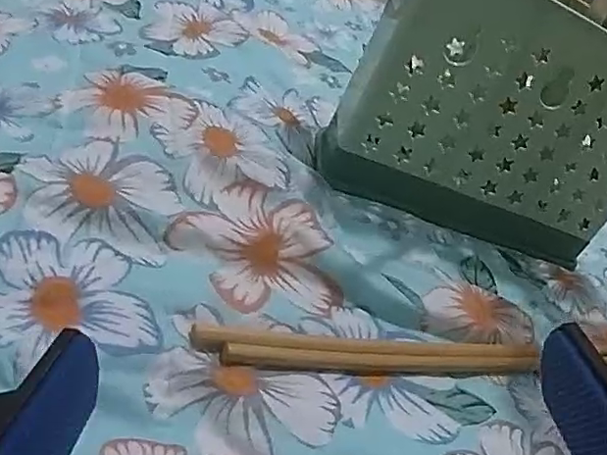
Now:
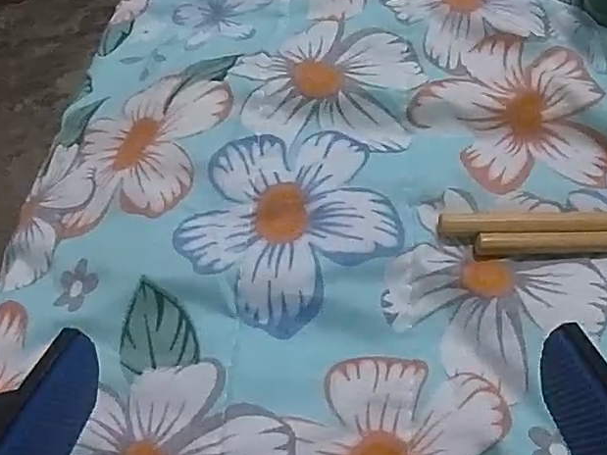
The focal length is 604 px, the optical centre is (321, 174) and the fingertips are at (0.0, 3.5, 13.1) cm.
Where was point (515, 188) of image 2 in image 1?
[255, 310]
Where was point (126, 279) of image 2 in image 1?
out of view
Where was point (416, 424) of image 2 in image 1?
out of view
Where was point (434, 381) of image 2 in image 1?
out of view
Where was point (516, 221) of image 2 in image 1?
[258, 336]
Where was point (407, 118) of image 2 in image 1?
[164, 239]
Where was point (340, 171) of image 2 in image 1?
[108, 275]
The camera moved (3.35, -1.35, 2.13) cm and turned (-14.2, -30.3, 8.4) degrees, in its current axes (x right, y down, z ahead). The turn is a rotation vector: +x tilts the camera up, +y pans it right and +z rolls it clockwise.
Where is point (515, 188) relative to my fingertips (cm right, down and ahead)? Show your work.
Same point in image 1: (255, 310)
Lens distortion: too large to triangulate
Estimated depth ≈ 18.5 cm
Right of the camera ≈ 6.2 cm
Down from the camera ≈ 0.5 cm
Offset = (right, down, depth) − fingertips = (6.2, 0.5, 18.5) − (0.0, 3.5, 13.1) = (6.2, -3.0, 5.4) cm
If I closed now, would that point be between the fingertips? no
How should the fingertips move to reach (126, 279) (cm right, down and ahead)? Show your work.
Same point in image 1: out of view, so can't triangulate
Estimated depth ≈ 17.4 cm
Right of the camera ≈ -5.9 cm
Down from the camera ≈ 3.2 cm
Offset = (right, down, depth) − fingertips = (-5.9, 3.2, 17.4) − (0.0, 3.5, 13.1) = (-5.9, -0.3, 4.3) cm
If I closed now, would that point be between the fingertips? no
